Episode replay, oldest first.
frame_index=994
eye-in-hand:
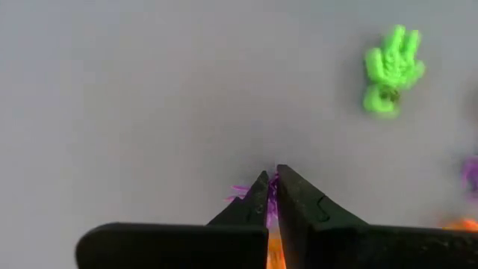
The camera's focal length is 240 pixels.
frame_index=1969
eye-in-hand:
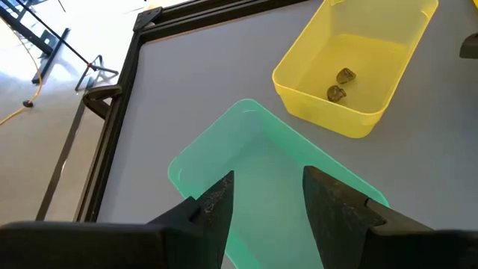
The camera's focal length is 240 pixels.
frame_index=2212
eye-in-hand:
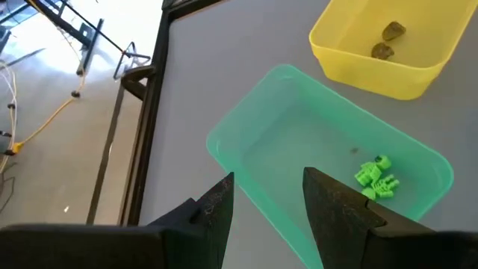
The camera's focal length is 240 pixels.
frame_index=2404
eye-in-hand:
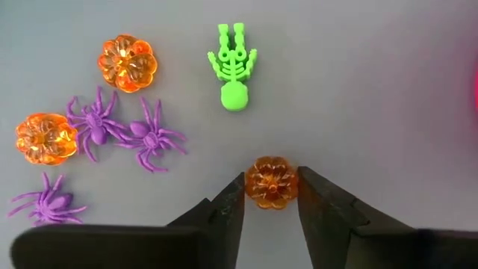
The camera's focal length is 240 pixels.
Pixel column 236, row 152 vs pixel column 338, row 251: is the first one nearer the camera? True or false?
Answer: false
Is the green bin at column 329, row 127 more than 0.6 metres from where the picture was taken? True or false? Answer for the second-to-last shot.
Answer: false
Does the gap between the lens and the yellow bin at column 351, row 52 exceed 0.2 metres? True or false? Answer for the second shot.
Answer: true
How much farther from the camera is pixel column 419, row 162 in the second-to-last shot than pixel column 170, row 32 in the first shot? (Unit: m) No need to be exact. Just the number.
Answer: 0.09
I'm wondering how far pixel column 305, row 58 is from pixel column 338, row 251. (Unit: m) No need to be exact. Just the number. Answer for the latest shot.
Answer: 0.08
